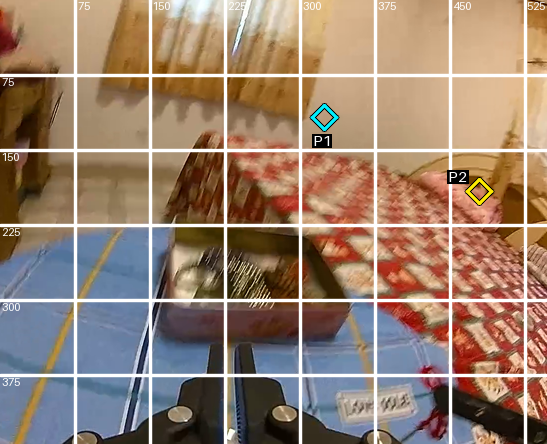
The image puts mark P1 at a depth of 2.45 m.
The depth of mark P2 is 1.80 m.
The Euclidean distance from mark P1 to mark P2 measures 1.34 m.
